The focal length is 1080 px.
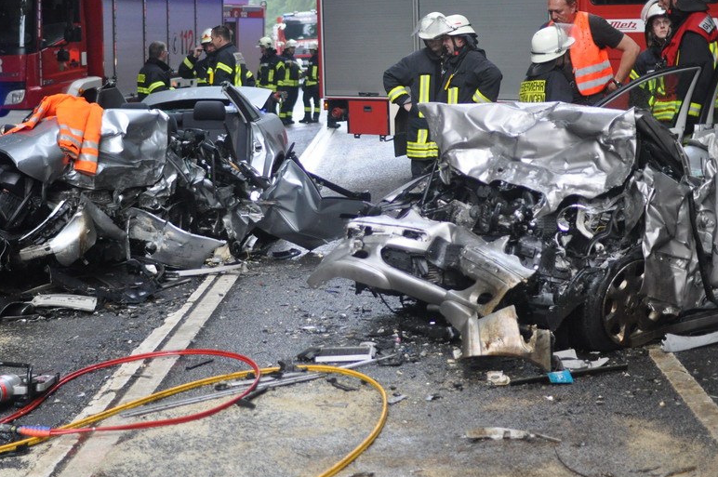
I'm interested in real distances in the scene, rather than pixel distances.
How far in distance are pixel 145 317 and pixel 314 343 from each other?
54.4 inches

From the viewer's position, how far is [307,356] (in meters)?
6.09

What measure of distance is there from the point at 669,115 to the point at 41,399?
4.60m

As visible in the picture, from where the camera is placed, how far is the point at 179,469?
14.8 ft

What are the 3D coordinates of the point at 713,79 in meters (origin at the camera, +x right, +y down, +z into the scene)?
(2.41, -1.08, 7.44)

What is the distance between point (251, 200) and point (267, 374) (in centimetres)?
335

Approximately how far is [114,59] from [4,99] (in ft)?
8.58

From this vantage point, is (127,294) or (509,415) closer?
(509,415)

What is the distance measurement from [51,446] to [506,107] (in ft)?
11.3

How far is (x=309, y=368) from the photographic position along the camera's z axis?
587cm

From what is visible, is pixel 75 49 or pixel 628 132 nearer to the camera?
pixel 628 132

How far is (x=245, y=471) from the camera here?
176 inches

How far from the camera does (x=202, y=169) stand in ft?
28.9

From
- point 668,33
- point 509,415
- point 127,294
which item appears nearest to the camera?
point 509,415

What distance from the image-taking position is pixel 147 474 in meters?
4.46

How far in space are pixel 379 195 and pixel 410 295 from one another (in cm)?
632

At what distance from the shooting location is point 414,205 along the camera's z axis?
673 cm

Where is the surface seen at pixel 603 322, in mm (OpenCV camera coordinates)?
(1311, 450, 5888)

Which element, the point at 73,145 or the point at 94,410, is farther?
the point at 73,145

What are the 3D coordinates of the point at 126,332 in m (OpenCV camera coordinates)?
(-1.46, 0.59, 6.80)

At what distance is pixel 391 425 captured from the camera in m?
5.03

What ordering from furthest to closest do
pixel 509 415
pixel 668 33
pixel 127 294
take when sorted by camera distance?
pixel 668 33
pixel 127 294
pixel 509 415

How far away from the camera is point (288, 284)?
8109 mm
